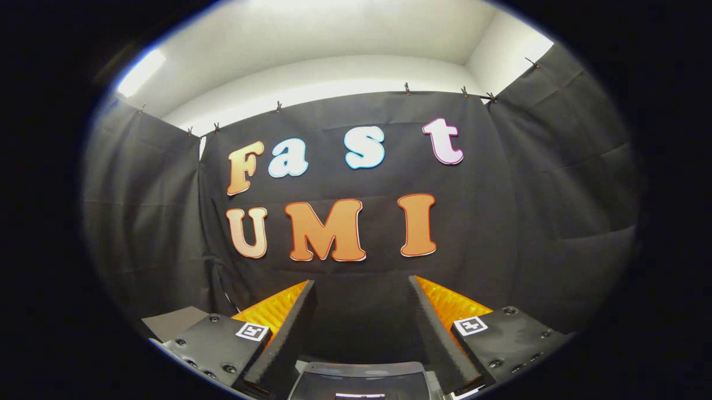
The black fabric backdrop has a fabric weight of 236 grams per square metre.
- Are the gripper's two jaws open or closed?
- The jaws are open, with a wide gap between them.
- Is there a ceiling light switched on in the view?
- Yes, a bright ceiling light is on.
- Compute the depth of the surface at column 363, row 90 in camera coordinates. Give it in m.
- 1.050 m
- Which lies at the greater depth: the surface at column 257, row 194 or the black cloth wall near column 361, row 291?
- The surface at column 257, row 194
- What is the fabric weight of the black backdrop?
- The black backdrop's fabric weight is 236 grams per square metre.
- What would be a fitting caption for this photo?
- Colourful letters on a black curtain, seen through a gripper's fisheye camera
